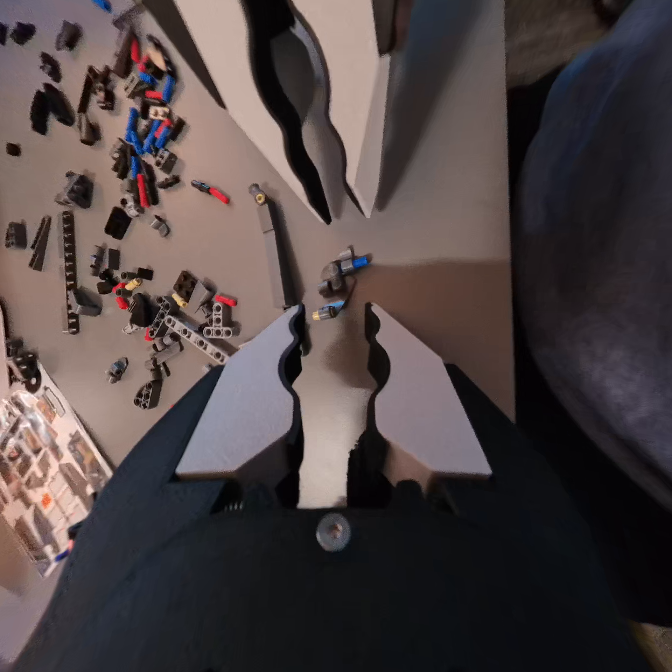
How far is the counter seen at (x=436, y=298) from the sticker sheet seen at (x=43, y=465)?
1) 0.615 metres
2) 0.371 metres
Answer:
2) 0.371 metres
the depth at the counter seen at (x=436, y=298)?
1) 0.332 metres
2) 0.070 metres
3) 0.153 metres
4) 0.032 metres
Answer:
3) 0.153 metres
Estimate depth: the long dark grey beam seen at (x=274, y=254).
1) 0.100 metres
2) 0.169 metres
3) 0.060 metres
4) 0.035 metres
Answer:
2) 0.169 metres
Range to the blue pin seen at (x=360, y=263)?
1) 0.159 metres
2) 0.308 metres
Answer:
1) 0.159 metres
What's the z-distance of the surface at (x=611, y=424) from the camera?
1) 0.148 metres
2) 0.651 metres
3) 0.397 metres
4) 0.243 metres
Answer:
1) 0.148 metres
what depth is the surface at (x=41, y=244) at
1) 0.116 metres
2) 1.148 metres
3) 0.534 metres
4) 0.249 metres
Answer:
4) 0.249 metres
